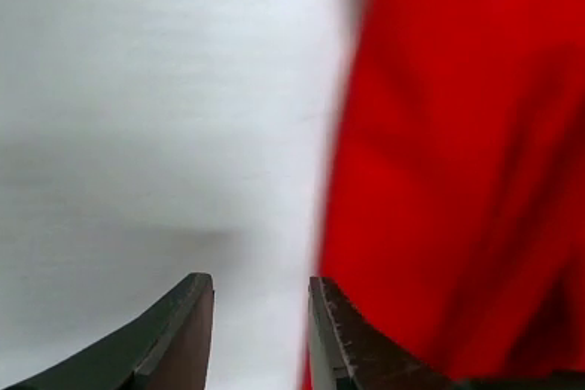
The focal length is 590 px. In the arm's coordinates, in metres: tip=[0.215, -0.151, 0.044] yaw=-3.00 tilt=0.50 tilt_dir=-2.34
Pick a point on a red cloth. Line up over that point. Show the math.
Red cloth: pixel (552, 127)
Going straight down, the gripper lands at: (216, 221)
Offset right in the image ~ 0.124 m
Offset up in the image ~ 0.011 m
Image right, in the arm's axes = (cos(yaw), sin(yaw)) = (cos(-3.00), sin(-3.00)) = (-0.990, -0.141)
Image up, in the arm's axes = (-sin(yaw), cos(yaw)) = (0.141, -0.990)
Move = offset right * image right + offset up * image up = 0.124 * (-0.990, -0.141) + 0.011 * (0.141, -0.990) = (-0.121, -0.028) m
Target = tip + move = (0.215, -0.151) + (-0.121, -0.028) = (0.094, -0.179) m
Length of the move = sqrt((-0.121)**2 + (-0.028)**2) = 0.124 m
Already lined up (within 0.02 m)? 0.124 >= 0.02, so no
